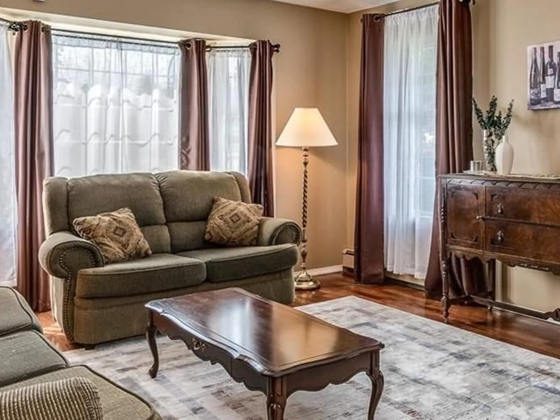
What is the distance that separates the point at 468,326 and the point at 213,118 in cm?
284

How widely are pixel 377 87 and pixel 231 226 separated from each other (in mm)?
1848

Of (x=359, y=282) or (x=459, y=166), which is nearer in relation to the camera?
(x=459, y=166)

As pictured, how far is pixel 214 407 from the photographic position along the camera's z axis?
312 cm

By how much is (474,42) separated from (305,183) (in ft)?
6.57

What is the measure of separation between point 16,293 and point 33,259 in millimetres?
1427

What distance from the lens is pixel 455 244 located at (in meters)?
4.35

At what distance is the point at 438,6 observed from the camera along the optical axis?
15.8ft

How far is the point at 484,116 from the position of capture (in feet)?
14.5

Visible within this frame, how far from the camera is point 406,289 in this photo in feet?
18.1

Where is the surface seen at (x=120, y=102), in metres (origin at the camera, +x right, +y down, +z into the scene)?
(-1.24, -0.90, 5.40)

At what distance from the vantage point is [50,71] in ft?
16.4

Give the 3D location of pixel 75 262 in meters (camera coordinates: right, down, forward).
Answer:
(-1.18, 0.29, 4.17)

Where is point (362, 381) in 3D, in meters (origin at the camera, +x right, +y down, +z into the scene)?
(0.45, 0.86, 3.34)

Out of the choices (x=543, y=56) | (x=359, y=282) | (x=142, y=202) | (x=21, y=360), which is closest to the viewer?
(x=21, y=360)

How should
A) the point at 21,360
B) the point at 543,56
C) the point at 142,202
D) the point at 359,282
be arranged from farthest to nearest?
the point at 359,282, the point at 142,202, the point at 543,56, the point at 21,360

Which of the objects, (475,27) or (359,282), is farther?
(359,282)

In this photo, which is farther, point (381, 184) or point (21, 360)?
point (381, 184)

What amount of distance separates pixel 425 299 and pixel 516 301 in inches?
30.2

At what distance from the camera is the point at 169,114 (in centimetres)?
559

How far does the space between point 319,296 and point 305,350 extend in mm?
2745

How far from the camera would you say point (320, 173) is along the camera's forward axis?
20.2 feet

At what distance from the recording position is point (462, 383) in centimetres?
322
